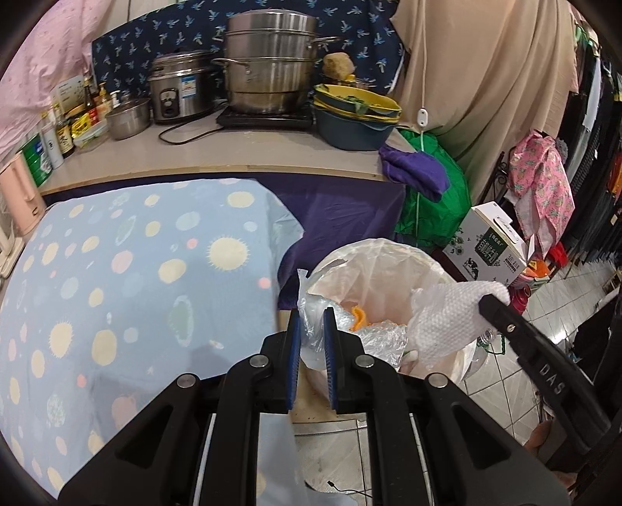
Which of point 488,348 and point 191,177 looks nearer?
point 191,177

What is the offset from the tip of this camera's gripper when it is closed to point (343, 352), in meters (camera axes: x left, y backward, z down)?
(-0.012, 0.048, 0.002)

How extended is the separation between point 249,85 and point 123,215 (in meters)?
0.445

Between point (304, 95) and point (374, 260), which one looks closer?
point (374, 260)

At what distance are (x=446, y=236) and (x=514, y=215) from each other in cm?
40.9

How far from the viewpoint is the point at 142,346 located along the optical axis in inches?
9.08

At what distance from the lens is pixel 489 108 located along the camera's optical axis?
629mm

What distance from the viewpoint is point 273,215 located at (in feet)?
1.688

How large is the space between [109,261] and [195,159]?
11.82 inches

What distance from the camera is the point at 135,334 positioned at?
0.780ft

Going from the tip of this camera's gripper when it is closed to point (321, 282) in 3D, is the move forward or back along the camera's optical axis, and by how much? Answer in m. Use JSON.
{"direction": "forward", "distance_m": 0.205}

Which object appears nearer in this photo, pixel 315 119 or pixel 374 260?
pixel 374 260

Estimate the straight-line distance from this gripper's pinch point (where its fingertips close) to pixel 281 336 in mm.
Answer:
37

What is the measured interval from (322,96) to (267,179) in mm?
252

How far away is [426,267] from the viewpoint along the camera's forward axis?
0.353m

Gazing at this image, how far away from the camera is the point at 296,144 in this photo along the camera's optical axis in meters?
0.561

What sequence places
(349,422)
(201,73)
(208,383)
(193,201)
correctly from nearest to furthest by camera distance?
(208,383), (193,201), (201,73), (349,422)

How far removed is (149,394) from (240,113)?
2.265 ft

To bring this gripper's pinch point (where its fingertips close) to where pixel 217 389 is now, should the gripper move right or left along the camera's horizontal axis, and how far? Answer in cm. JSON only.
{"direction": "left", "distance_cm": 3.2}

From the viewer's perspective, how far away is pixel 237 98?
55.6 cm

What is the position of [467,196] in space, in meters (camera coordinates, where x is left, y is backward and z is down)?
(-0.585, -0.742, -0.208)

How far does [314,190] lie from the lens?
636mm

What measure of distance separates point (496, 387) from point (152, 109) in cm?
203.6

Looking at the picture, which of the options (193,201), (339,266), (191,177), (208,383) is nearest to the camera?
(208,383)

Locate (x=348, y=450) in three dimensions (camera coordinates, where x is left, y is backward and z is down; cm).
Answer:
(-14.4, -68.8, 77.6)

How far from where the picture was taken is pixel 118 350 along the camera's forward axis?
0.708ft

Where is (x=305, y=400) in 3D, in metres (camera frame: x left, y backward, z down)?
(0.012, -0.417, 0.298)
